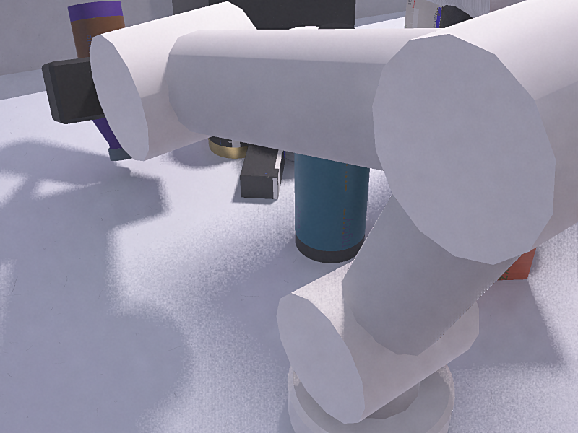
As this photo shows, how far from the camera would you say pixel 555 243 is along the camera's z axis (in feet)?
2.122

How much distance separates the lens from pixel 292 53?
34.8 centimetres

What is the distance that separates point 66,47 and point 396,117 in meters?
2.890

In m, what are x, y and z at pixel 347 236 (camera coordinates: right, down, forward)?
(0.054, 0.018, 0.612)

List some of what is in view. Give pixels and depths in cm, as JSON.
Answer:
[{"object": "box", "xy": [261, 172], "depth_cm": 69.6}]

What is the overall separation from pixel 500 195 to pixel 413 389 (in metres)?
0.245

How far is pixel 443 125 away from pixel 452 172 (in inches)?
0.75

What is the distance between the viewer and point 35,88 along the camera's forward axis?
276.7 cm

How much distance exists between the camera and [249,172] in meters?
0.696

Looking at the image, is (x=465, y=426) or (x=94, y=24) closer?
(x=465, y=426)

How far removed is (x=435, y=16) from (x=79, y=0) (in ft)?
7.698

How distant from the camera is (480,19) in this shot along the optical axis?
251 mm

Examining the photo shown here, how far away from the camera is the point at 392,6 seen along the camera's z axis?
3345 mm

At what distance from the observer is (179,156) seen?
30.49 inches

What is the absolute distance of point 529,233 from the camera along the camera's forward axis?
237 mm

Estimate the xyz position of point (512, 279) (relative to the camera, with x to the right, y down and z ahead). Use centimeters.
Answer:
(20.2, 5.7, 60.7)

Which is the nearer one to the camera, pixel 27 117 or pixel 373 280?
pixel 373 280

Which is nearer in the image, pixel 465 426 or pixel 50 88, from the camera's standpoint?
pixel 465 426
